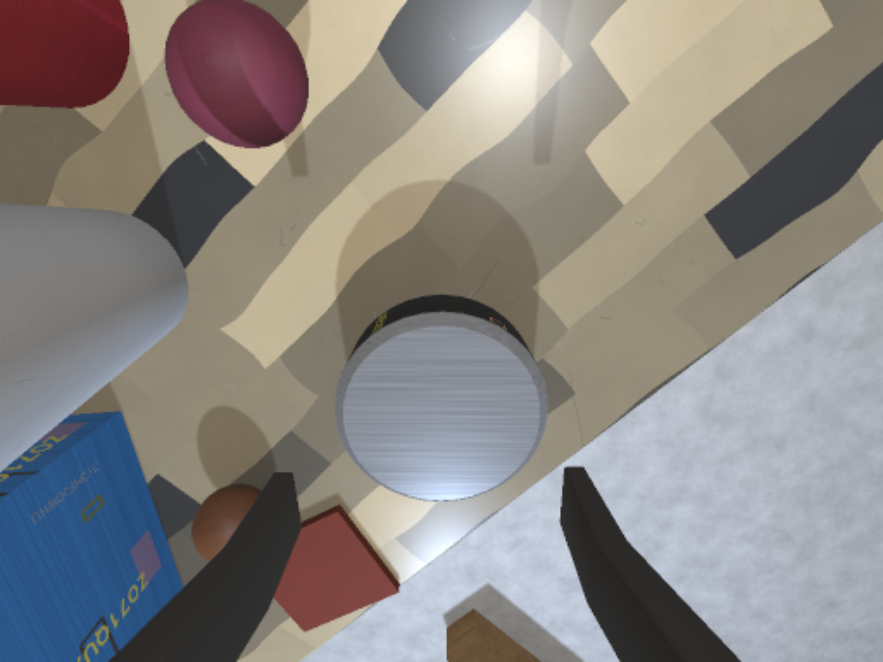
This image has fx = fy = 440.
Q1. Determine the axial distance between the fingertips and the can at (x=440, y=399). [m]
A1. 0.040 m

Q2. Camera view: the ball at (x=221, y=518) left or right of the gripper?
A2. left

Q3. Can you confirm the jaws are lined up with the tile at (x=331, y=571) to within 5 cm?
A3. no

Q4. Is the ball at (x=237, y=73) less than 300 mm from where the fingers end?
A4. yes

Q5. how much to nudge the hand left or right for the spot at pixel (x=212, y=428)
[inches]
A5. left 4.2 in

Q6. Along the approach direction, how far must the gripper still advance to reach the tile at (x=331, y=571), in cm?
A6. 6.7 cm

